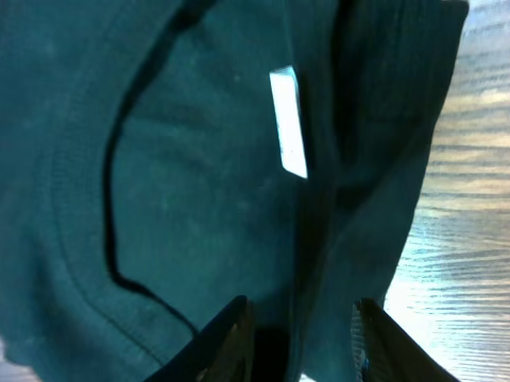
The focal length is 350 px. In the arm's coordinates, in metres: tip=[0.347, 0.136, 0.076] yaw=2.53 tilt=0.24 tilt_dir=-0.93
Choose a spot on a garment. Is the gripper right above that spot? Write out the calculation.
Garment: pixel (154, 221)
Going straight down, the gripper lands at: (327, 240)
Offset right in the image: about -0.077 m
Offset up in the image: about 0.000 m
Image right, in the arm's axes = (cos(yaw), sin(yaw)) = (cos(2.53), sin(2.53)) = (-0.819, 0.574)
Image up, in the arm's axes = (-sin(yaw), cos(yaw)) = (-0.574, -0.819)
Move = offset right * image right + offset up * image up = -0.077 * (-0.819, 0.574) + 0.000 * (-0.574, -0.819) = (0.063, -0.044) m
Target = tip + move = (0.347, 0.136) + (0.063, -0.044) = (0.410, 0.092) m
Distance to move = sqrt(0.063^2 + (-0.044)^2) = 0.077 m
Lined up (within 0.02 m)? 0.077 >= 0.02, so no
